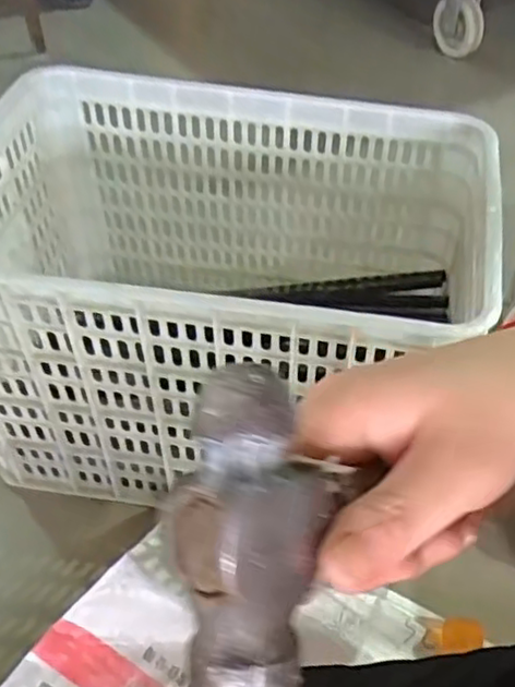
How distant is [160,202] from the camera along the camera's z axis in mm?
1129

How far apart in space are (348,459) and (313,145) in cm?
85.9

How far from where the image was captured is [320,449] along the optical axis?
22.1 cm

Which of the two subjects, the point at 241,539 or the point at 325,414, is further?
the point at 325,414

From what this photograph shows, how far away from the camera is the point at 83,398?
0.855 m

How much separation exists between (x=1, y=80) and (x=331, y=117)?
3.736 ft

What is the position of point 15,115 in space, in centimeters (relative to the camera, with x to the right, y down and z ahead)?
(-30.3, -28.4, 97.5)

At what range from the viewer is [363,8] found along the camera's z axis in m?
2.503

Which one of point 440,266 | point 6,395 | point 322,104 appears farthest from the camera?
point 440,266

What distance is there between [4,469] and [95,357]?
0.313 m

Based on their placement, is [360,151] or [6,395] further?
[360,151]

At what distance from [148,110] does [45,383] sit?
41.5 centimetres

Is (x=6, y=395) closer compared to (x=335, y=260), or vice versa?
(x=6, y=395)

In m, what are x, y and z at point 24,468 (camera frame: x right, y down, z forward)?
(-0.313, 0.171, 0.990)

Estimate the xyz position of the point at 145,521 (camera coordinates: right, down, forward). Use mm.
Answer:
(-151, 243, 973)

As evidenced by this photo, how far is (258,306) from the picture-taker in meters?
0.694

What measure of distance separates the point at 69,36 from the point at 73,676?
162.6 centimetres

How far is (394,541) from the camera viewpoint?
0.196 metres

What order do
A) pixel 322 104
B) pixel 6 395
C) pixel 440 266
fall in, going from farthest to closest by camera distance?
1. pixel 440 266
2. pixel 322 104
3. pixel 6 395

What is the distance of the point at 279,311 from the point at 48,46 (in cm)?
162.6

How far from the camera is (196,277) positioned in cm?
124.4

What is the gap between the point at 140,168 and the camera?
3.614 ft

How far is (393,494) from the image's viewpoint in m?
0.203
